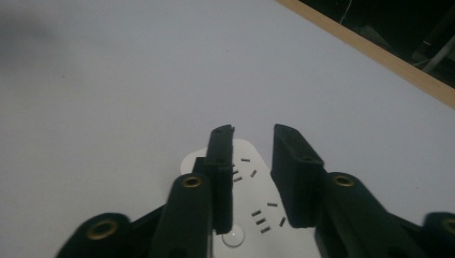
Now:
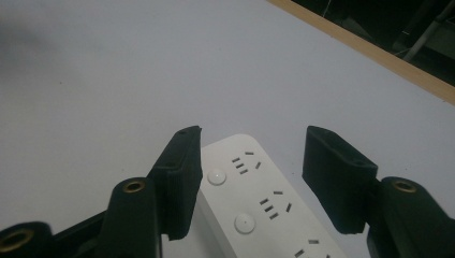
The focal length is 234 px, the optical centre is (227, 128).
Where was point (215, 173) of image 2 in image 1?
hidden
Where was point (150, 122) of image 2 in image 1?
[148, 120]
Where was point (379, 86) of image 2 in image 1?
[393, 97]
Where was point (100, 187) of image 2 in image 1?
[89, 185]
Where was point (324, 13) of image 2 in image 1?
[341, 19]
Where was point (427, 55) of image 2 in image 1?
[449, 67]
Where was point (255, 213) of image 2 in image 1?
[246, 225]
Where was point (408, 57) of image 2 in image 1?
[428, 68]
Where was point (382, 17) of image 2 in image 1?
[402, 26]
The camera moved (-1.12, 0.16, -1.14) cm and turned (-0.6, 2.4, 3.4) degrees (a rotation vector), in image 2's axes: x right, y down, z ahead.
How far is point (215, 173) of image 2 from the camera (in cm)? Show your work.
Same point in image 1: hidden, so can't triangulate
Depth by eye ≈ 19.0 cm
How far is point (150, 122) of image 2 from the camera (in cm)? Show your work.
Same point in image 1: (148, 120)
Lens distortion: small
Without the rotation = (148, 120) rotated by (0.6, -2.4, -3.4) degrees = (136, 122)
Shift in x = 136 − 150 = -14 px
Pixels from centre = 136 − 227 = -91 px
Depth = (focal length × move right − pixels from centre × move ahead) ÷ shift = (234 × (-1.12) − (-91) × (-1.14)) ÷ (-14) = (-262.08 − 103.74) ÷ (-14) = -365.82 ÷ (-14) = 26.1 cm
